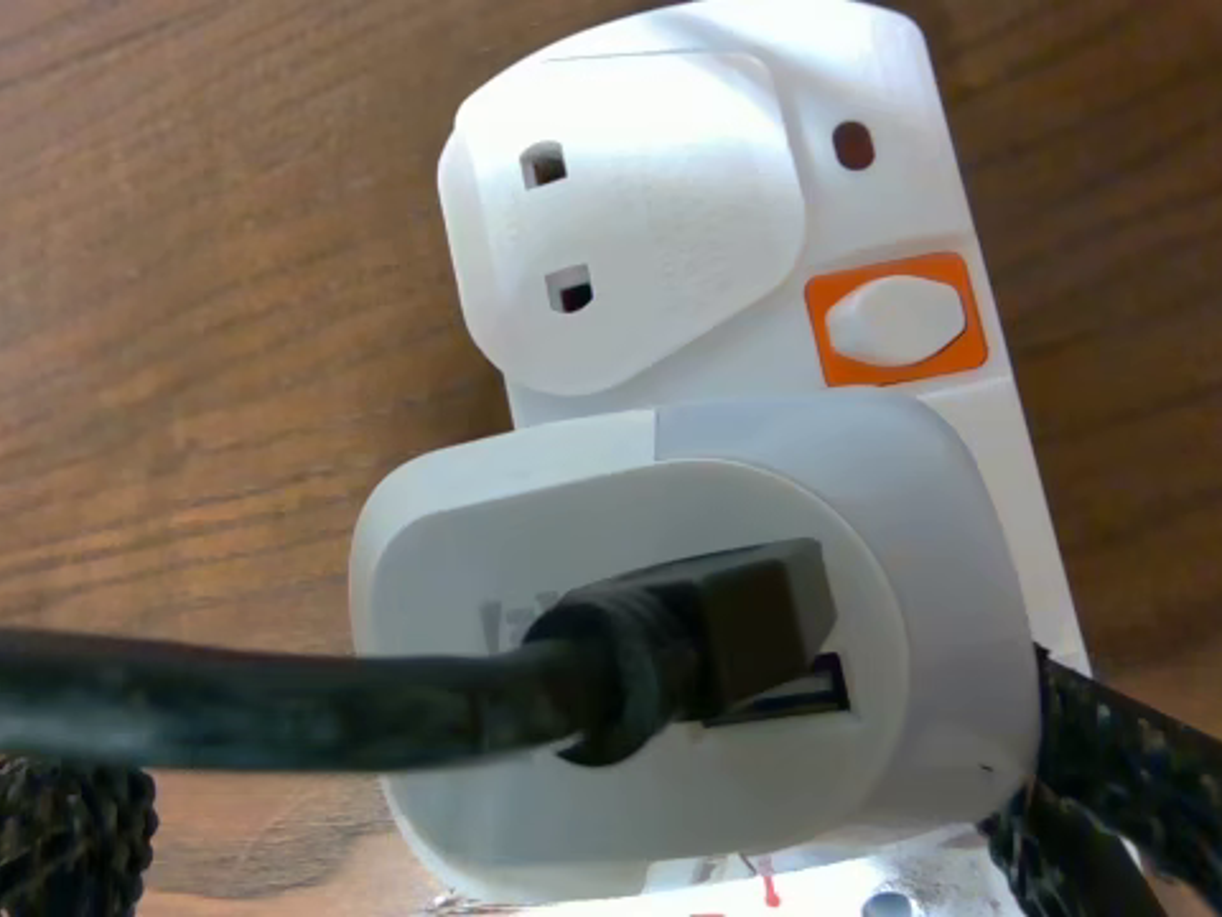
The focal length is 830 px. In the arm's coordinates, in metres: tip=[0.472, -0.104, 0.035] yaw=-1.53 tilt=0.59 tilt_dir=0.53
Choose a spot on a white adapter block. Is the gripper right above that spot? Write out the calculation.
White adapter block: pixel (533, 510)
Spot straight below the gripper: (520, 757)
Gap right in the image ≈ 0.006 m
Gap up in the image ≈ 0.028 m
Image right, in the arm's axes = (cos(yaw), sin(yaw)) = (cos(-1.53), sin(-1.53)) = (0.041, -0.999)
Image up, in the arm's axes = (-sin(yaw), cos(yaw)) = (0.999, 0.041)
Move = gap right × image right + gap up × image up = 0.006 × (0.041, -0.999) + 0.028 × (0.999, 0.041) = (0.028, -0.005) m
Goal = tip + move = (0.472, -0.104) + (0.028, -0.005) = (0.500, -0.109) m
Distance to move = √(0.028² + (-0.005)²) = 0.028 m
Lined up (within 0.02 m)? 0.028 ≥ 0.02, so no
